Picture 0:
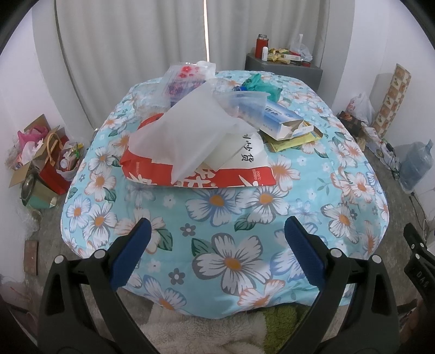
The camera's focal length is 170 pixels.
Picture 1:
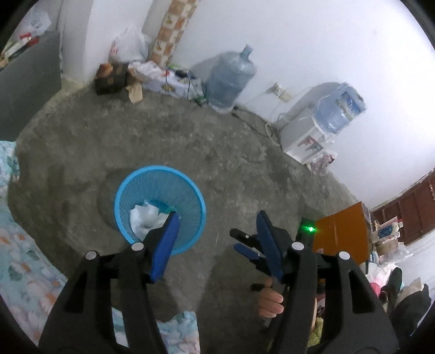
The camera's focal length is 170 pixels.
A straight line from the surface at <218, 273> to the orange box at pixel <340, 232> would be 72 cm long.
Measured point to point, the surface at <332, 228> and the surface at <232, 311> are 73 cm apart.
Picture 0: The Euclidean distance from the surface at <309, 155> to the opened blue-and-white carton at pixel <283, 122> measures 7 cm.
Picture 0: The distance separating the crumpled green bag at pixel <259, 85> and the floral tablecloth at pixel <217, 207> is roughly 28 cm.
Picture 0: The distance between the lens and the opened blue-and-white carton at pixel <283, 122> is 22 cm.
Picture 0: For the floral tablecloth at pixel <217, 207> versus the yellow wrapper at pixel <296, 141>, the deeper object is the yellow wrapper.
